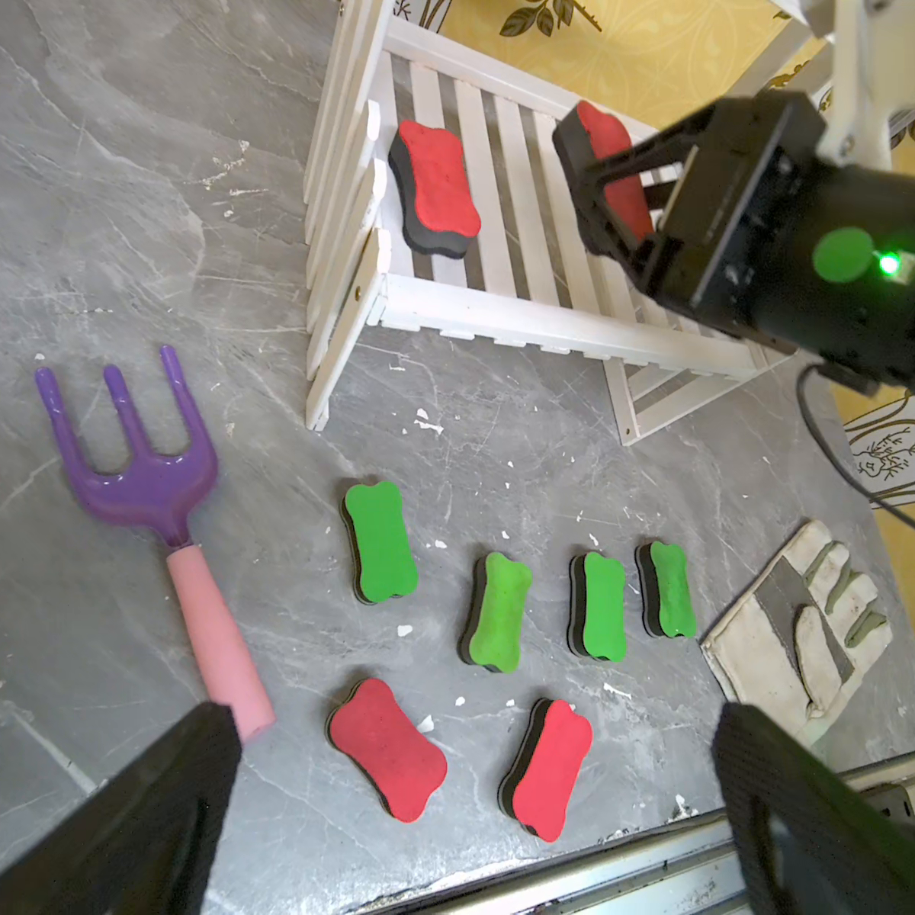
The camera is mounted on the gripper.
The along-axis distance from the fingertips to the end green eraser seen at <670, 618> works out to 24.4 cm.
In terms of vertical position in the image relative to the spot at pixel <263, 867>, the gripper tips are further up.
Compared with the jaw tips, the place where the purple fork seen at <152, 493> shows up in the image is higher.
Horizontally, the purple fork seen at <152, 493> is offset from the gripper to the left.
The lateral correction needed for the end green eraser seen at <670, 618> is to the right.
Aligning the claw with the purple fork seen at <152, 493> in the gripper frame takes 18.0 cm left and 6.7 cm down.
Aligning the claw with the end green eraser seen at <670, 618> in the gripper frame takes 16.3 cm right and 21.3 cm down.
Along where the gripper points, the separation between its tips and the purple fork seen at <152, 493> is 18.5 cm.
